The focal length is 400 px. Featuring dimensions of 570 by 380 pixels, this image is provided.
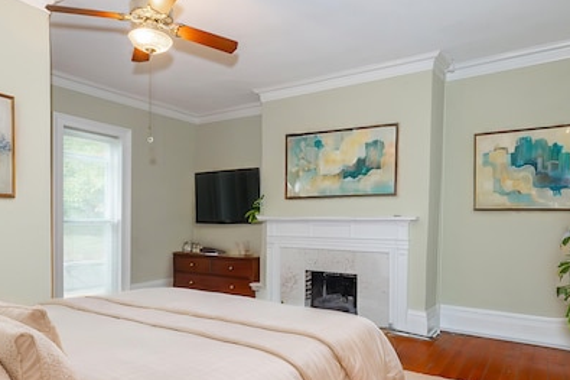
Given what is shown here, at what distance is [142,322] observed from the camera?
175cm

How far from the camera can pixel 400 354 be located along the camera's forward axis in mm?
3261

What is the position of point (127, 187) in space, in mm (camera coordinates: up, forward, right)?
(19, 5073, -1980)

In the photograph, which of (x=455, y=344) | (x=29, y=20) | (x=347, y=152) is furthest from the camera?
(x=347, y=152)

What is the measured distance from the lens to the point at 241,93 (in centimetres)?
508

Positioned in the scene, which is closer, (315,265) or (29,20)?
(29,20)

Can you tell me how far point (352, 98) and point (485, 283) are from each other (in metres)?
2.30

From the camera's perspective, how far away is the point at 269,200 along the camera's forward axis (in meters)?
4.90

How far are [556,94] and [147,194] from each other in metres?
4.63

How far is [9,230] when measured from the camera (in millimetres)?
2643

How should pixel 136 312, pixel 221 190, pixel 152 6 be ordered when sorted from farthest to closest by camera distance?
pixel 221 190 > pixel 152 6 > pixel 136 312

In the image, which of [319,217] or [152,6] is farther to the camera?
[319,217]

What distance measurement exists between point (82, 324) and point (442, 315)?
349cm

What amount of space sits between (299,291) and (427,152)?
6.57ft

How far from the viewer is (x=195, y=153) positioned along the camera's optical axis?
19.9 feet

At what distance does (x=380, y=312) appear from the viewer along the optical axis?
3.97 meters

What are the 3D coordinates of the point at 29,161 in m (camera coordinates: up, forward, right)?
(0.19, 2.80, -1.76)

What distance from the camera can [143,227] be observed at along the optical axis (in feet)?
17.3

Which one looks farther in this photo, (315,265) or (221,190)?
(221,190)

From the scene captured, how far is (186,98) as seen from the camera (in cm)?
531

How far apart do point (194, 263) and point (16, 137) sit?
2.95m

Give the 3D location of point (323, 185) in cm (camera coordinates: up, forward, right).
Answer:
(3, 448, 43)

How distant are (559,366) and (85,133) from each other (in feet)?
17.1
